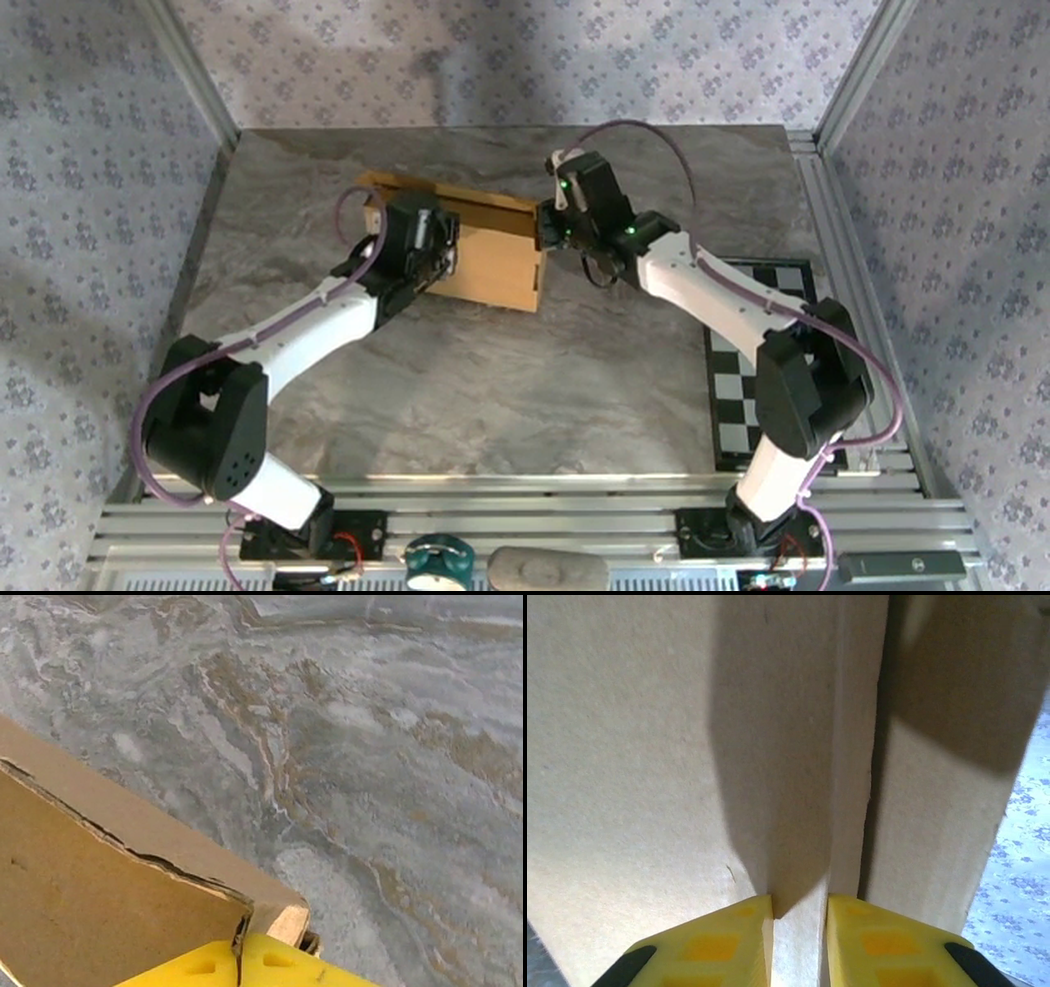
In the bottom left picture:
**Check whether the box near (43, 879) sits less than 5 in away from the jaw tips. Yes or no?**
yes

